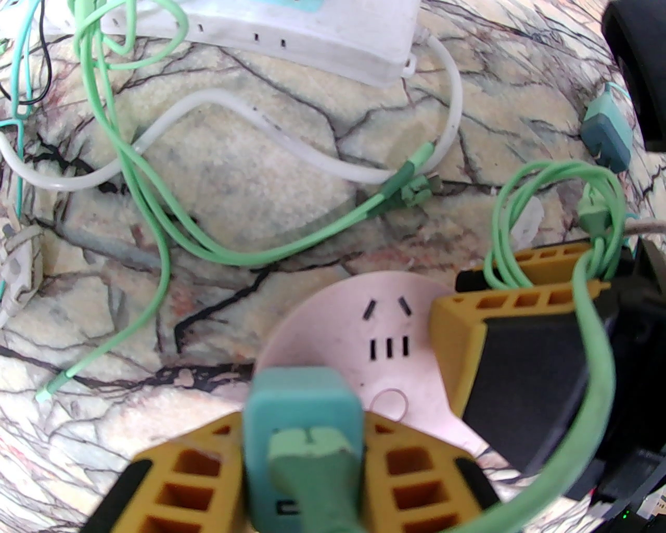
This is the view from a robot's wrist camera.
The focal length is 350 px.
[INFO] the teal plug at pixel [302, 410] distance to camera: 6.5 cm.
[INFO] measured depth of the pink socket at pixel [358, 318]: 11.7 cm.
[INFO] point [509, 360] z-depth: 7.4 cm.
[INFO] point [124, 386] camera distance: 13.9 cm.
